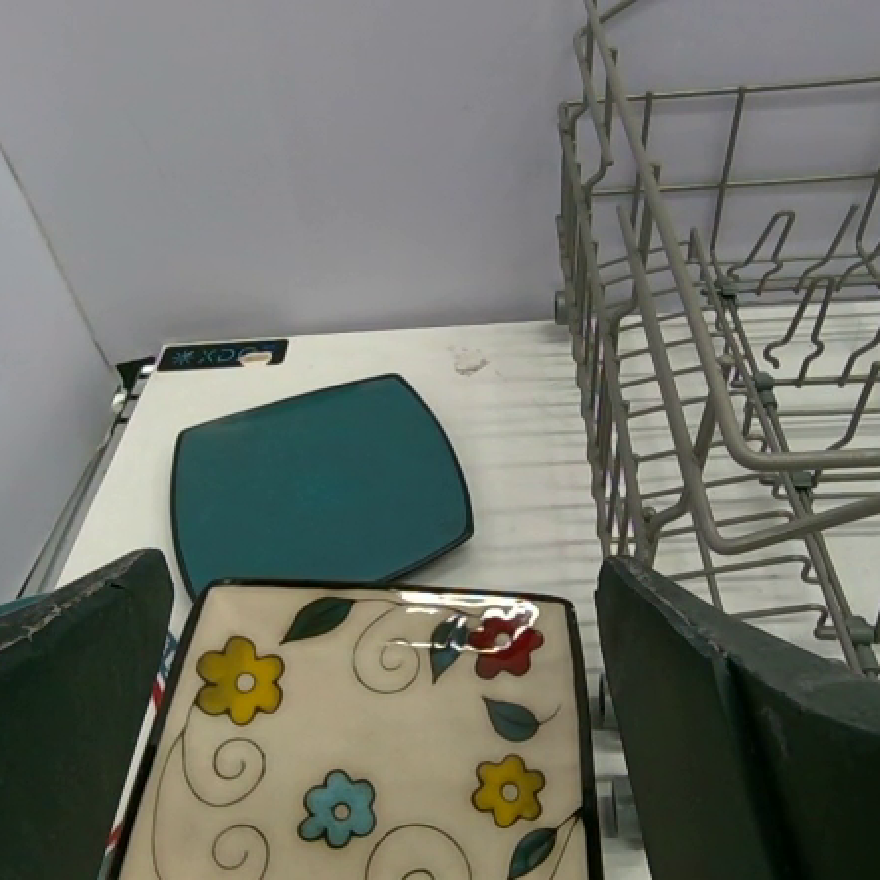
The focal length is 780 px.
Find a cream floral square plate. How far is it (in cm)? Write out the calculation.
Location: (371, 777)
Endpoints: (151, 767), (591, 767)
Span in pixels = 591 - 151 = 440 px
Physical span ≈ 20.9 cm
Depth = focal length · physical span / span in pixels = 780 · 20.9 / 440 = 37.0 cm
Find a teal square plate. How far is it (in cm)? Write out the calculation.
Location: (335, 484)
Endpoints: (172, 532), (456, 458)
Span in pixels = √((456 - 172)² + (532 - 458)²) = 293 px
Physical span ≈ 18.7 cm
Depth = focal length · physical span / span in pixels = 780 · 18.7 / 293 = 49.8 cm
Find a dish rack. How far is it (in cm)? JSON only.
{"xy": [807, 302], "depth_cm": 58.5}
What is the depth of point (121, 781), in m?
0.13
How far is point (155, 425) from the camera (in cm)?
59.7
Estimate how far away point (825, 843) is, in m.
0.07
